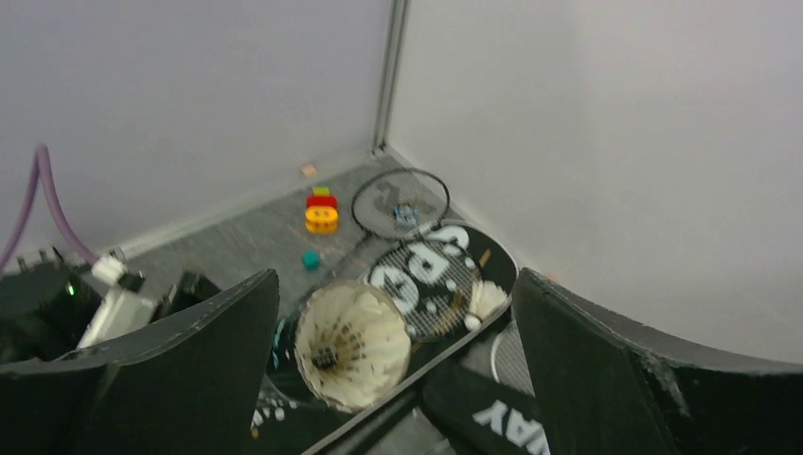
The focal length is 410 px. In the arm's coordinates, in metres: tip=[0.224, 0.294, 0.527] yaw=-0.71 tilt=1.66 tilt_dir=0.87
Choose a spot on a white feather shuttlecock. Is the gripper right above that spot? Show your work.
White feather shuttlecock: pixel (352, 338)
Where the gripper would land: (368, 388)
Offset right in the image ≈ -0.011 m
Offset up in the image ≈ 0.026 m
Image right, in the arm's axes = (cos(yaw), sin(yaw)) = (cos(-0.71), sin(-0.71)) = (0.758, -0.652)
Image up, in the arm's axes = (-sin(yaw), cos(yaw)) = (0.652, 0.758)
Move = offset right × image right + offset up × image up = -0.011 × (0.758, -0.652) + 0.026 × (0.652, 0.758) = (0.009, 0.027) m
New position = tip + move = (0.224, 0.294) + (0.009, 0.027) = (0.233, 0.321) m
Distance to move = √(0.009² + 0.027²) = 0.028 m
Lined up (within 0.02 m)? 0.028 ≥ 0.02, so no
